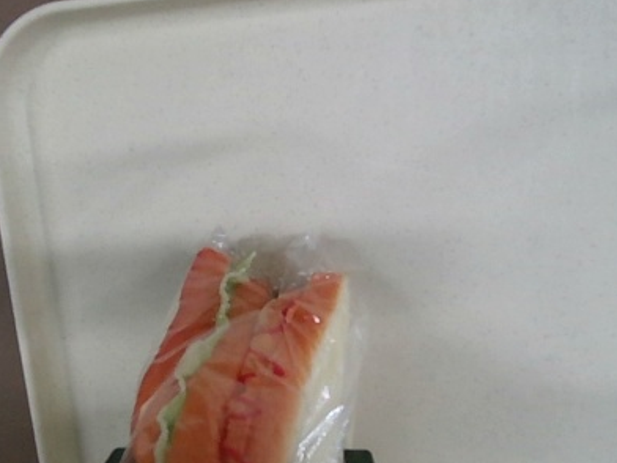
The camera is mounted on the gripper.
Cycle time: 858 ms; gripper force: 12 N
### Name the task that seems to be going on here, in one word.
Grasping

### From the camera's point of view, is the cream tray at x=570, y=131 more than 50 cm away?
no

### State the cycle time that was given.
The cycle time is 858 ms.

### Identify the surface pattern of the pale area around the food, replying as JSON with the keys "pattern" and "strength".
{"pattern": "speckled", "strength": "faint"}

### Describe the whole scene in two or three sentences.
A sandwich-like bread item with green leafy and red fillings, wrapped in clear plastic, lies near the bottom of a pale cream tray. Dark gripper tips show at the bottom edge on either side of it. The rest of the tray is empty.

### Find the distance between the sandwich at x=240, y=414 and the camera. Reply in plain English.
Around 13.0 cm.

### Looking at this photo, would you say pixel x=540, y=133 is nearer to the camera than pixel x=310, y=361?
no

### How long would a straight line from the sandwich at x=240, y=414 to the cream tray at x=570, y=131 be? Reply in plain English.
My estimate is 14.4 cm.

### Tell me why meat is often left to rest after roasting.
To help it keep its juices

